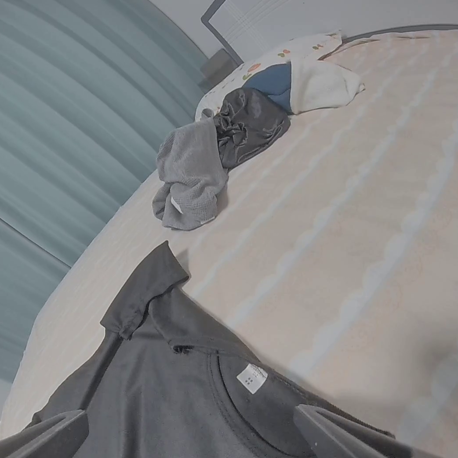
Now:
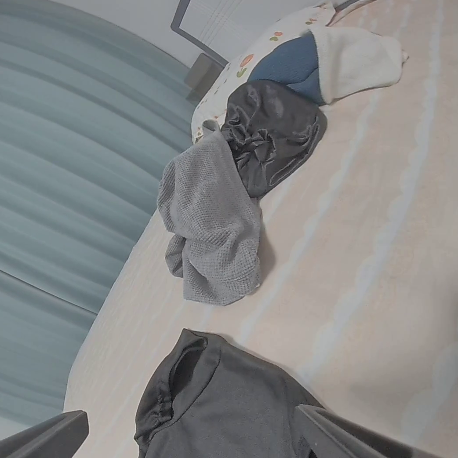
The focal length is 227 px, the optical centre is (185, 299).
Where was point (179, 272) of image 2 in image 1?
[161, 214]
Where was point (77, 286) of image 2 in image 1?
[58, 236]
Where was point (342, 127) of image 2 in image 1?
[295, 130]
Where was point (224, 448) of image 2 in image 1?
[172, 301]
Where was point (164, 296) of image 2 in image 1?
[144, 234]
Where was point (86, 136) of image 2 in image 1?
[98, 98]
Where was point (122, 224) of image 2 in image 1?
[112, 187]
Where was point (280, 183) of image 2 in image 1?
[246, 161]
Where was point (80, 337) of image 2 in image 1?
[51, 287]
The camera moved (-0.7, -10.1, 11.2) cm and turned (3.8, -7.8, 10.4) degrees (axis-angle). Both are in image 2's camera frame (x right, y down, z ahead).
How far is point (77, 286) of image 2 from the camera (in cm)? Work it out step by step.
Match in image 1: (58, 236)
Lens distortion: too large to triangulate
Depth by eye ≈ 142.7 cm
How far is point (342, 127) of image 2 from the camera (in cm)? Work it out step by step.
Match in image 1: (295, 130)
Lens distortion: too large to triangulate
Depth by eye ≈ 19.6 cm
